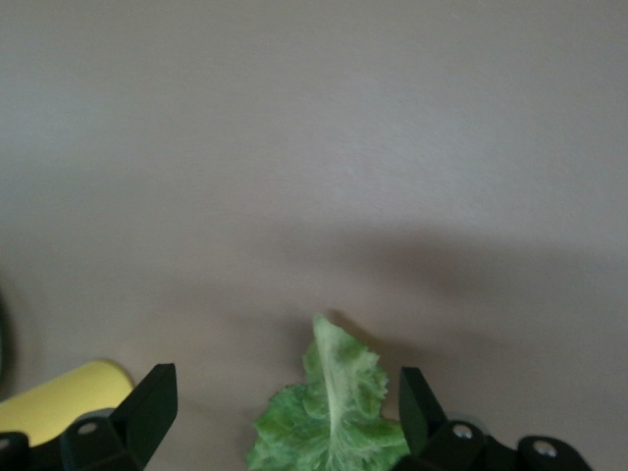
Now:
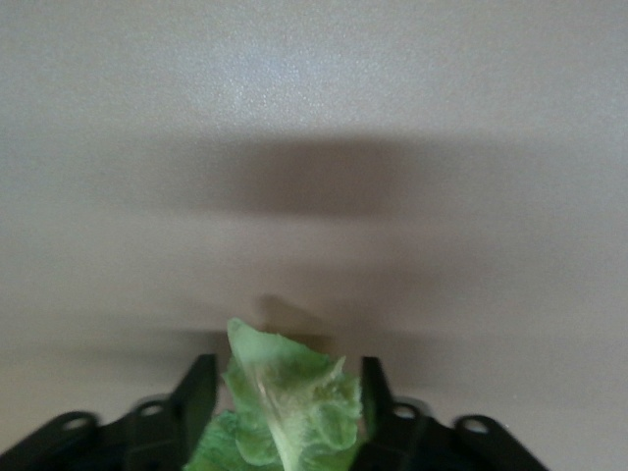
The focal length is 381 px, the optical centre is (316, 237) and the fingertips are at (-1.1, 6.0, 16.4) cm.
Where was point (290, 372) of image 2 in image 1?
[344, 353]
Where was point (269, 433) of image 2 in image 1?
[325, 397]
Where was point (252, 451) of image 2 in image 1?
[312, 409]
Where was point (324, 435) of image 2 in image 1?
[358, 404]
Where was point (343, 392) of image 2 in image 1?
[375, 378]
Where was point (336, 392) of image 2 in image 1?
[370, 377]
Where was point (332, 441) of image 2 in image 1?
[363, 410]
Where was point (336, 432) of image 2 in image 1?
[366, 405]
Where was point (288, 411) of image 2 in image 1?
[339, 380]
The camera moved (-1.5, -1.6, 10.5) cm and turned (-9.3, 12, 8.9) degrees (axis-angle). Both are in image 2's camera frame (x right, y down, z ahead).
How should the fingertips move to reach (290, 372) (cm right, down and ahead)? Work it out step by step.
Match in image 1: (344, 353)
Lens distortion: small
Corrected for the turn = (344, 353) rotated by (9.3, -12, -8.9) degrees = (277, 289)
Shift in y = 289 − 372 = -83 px
Pixels from centre = 289 − 237 = 52 px
Depth = (focal length × move down − pixels from centre × move ahead) / shift = (381 × (-1.6) − 52 × 10.5) / (-83) = (-609.6 − 546) / (-83) = -1155.6 / (-83) = 13.9 cm
Right of the camera = (x − centre x) × depth / focal length = (290 − 316) × 13.9 / 381 = -0.9 cm
Down from the camera = (y − centre y) × depth / focal length = (372 − 237) × 13.9 / 381 = 4.9 cm
Offset = (right, down, depth) − fingertips = (-0.9, 4.9, 13.9) − (-1.1, 6.0, 16.4) = (0.2, -1.1, -2.5) cm
Between the fingers? maybe
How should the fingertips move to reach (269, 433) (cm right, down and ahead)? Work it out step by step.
Match in image 1: (325, 397)
Lens distortion: small
Corrected for the turn = (325, 397) rotated by (9.3, -12, -8.9) degrees = (265, 333)
Shift in y = 333 − 433 = -100 px
Pixels from centre = 333 − 237 = 96 px
Depth = (focal length × move down − pixels from centre × move ahead) / shift = (381 × (-1.6) − 96 × 10.5) / (-100) = (-609.6 − 1008) / (-100) = -1617.6 / (-100) = 16.2 cm
Right of the camera = (x − centre x) × depth / focal length = (269 − 316) × 16.2 / 381 = -2.0 cm
Down from the camera = (y − centre y) × depth / focal length = (433 − 237) × 16.2 / 381 = 8.3 cm
Offset = (right, down, depth) − fingertips = (-2.0, 8.3, 16.2) − (-1.1, 6.0, 16.4) = (-0.9, 2.3, -0.2) cm
Between the fingers? no
